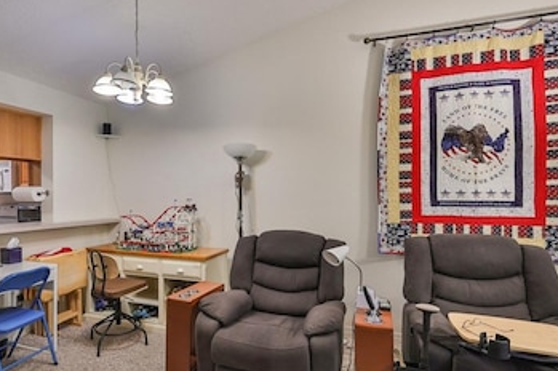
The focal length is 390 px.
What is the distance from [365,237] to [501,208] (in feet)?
3.30

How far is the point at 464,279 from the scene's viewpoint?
8.96 ft

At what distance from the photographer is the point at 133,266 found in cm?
359

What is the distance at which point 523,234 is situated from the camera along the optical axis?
3159 mm

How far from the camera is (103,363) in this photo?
2716 mm

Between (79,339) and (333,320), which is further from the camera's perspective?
(79,339)

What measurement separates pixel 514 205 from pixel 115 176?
3802 millimetres

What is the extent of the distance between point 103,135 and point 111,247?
130 centimetres

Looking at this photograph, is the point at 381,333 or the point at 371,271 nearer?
the point at 381,333

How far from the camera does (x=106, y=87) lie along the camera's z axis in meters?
2.18

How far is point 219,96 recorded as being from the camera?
12.9 ft

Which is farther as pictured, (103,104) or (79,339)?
(103,104)

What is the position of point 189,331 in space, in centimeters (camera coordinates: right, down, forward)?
(-62, 98, 248)

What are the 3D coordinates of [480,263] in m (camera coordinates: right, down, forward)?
(1.27, 0.52, 2.72)

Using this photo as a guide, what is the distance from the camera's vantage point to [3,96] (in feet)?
10.3

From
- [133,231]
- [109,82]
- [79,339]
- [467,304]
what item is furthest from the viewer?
[133,231]

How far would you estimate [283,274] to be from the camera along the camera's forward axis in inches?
115

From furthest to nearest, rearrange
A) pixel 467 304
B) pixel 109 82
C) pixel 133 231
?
pixel 133 231
pixel 467 304
pixel 109 82

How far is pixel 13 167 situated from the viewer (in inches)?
137

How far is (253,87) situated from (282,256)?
1.77 m

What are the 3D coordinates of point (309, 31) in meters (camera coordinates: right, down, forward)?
(0.23, -1.40, 3.70)

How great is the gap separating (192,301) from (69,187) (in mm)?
2181

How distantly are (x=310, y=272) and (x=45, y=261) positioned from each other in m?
2.32
